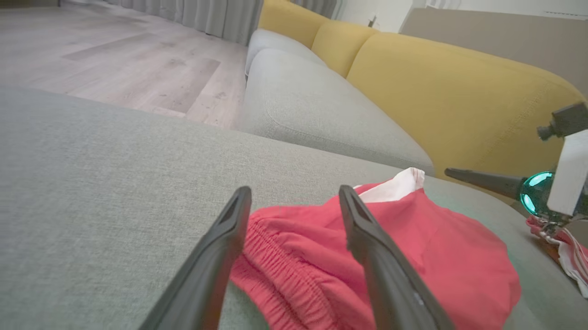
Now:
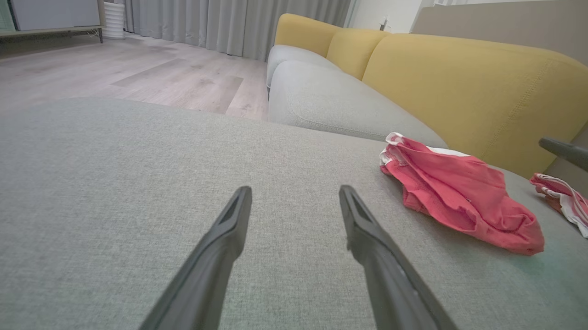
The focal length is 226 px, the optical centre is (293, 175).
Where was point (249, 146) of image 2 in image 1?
[188, 181]
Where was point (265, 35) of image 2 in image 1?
[249, 17]
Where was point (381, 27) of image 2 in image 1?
[370, 24]
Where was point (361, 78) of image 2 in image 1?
[346, 76]
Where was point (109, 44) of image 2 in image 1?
[68, 9]
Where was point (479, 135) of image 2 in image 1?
[466, 154]
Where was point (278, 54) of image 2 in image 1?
[259, 39]
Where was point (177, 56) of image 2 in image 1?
[147, 30]
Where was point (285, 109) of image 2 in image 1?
[258, 108]
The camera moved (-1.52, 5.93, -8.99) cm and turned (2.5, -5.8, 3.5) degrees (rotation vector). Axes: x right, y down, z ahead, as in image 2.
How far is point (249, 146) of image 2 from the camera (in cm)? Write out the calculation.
Match in image 1: (188, 181)
Lens distortion: small
Corrected for the turn = (188, 181) rotated by (-2.5, 5.8, -3.5) degrees = (215, 196)
Parallax in y = 196 - 146 = 50 px
Pixels from centre = 196 - 175 = 21 px
Depth = (focal length * move down - pixels from centre * move ahead) / parallax = (226 * 5.93 - 21 * (-8.99)) / 50 = (1340.18 - (-188.79)) / 50 = 1528.97 / 50 = 30.6 cm
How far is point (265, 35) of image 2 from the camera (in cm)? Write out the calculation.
Match in image 1: (249, 17)
Lens distortion: small
Corrected for the turn = (249, 17) rotated by (-2.5, 5.8, -3.5) degrees = (264, 36)
Parallax in x = 264 - 265 = -1 px, too small to triangulate
Depth by eye: about 319.5 cm
